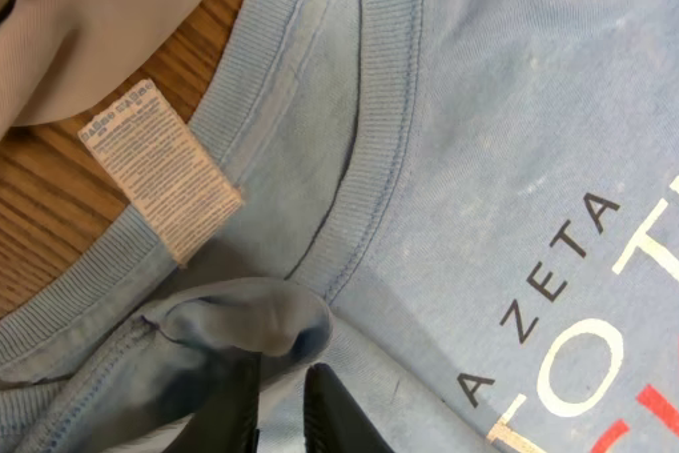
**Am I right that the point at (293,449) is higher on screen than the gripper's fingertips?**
no

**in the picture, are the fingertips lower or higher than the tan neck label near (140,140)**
lower

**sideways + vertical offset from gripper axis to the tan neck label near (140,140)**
42 millimeters to the left and 39 millimeters up

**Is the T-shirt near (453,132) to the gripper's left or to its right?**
right

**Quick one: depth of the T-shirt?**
140 millimeters

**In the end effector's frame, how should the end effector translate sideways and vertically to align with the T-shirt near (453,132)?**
55 millimeters to the right and 38 millimeters up

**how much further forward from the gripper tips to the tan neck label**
55 millimeters

